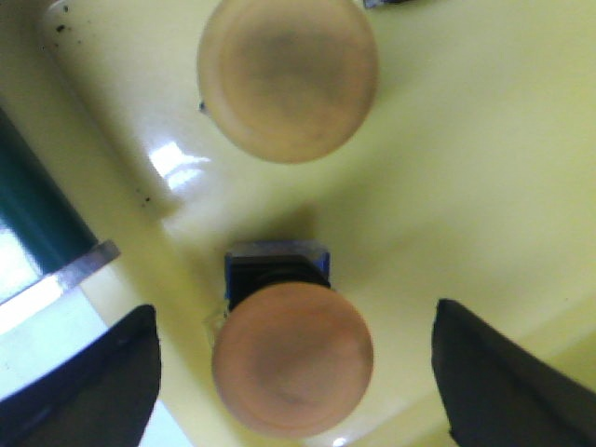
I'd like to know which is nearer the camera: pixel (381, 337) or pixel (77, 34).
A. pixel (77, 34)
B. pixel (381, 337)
A
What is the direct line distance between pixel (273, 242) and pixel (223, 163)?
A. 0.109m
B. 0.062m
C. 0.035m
C
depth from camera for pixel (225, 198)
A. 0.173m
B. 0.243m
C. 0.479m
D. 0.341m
A
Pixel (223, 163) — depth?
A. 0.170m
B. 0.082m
A
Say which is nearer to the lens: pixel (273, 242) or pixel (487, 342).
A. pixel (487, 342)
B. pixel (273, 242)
A
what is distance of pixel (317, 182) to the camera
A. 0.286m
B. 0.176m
B
